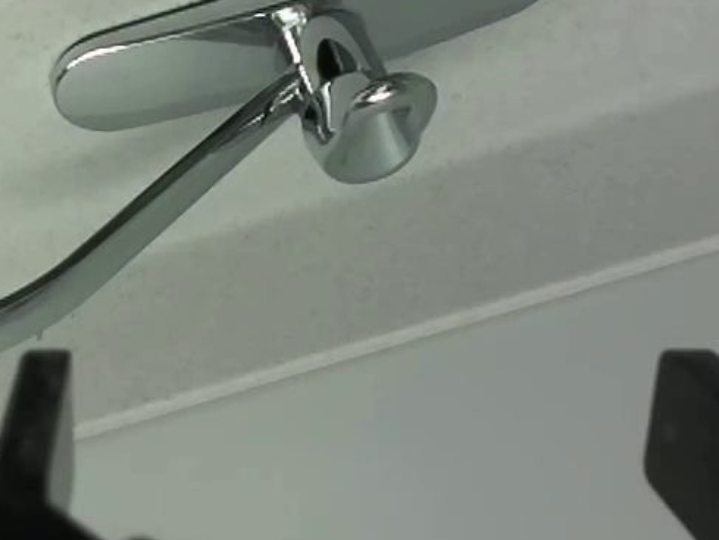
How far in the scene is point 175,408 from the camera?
56.7cm

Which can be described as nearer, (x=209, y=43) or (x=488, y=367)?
(x=209, y=43)

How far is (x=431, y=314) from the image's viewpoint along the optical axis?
23.24 inches

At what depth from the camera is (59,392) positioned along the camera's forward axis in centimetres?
13.6

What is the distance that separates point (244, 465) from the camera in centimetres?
54.6

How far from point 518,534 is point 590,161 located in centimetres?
22.9

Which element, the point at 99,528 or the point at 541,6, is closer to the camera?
the point at 99,528

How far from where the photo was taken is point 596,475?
53.8 centimetres

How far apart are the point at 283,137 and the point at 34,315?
213 mm

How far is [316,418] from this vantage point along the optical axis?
562 millimetres

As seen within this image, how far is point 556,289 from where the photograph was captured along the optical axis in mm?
601

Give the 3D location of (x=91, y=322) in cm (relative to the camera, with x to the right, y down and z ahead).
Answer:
(-15.0, 3.0, 59.4)

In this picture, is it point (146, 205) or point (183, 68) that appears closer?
point (146, 205)

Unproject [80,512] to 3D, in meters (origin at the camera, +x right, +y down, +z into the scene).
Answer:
(-0.141, 0.124, 0.534)

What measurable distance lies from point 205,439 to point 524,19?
271 millimetres

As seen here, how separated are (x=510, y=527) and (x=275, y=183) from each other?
22.2 centimetres

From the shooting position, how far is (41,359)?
0.144 m
